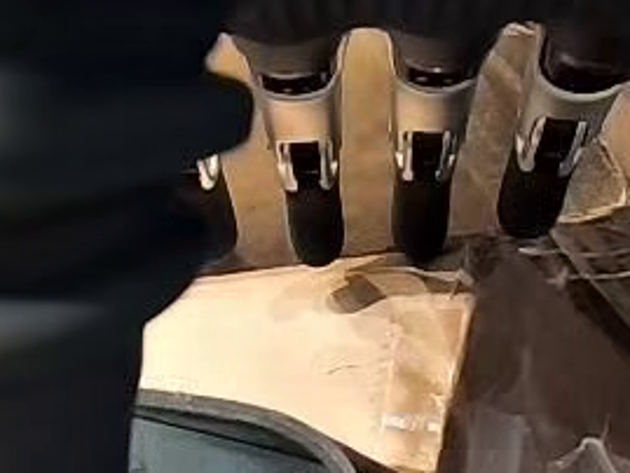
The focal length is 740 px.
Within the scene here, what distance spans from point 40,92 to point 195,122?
1.3 cm

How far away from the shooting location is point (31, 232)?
5.3 cm

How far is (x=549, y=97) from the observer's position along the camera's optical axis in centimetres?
12.8

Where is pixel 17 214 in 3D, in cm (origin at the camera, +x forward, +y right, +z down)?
(5.2, -1.9, -0.1)

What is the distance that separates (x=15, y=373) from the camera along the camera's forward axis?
0.178ft

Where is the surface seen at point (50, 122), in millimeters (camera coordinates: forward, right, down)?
(52, -17, -7)

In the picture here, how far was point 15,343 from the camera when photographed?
54 millimetres

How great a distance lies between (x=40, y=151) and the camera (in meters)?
0.051

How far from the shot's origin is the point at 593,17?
0.093 metres

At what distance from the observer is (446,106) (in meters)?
0.135

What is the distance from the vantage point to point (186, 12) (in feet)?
0.197

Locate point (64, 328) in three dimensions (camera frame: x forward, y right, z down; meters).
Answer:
(0.056, -0.018, 0.007)

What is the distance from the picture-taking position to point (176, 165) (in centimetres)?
6.2
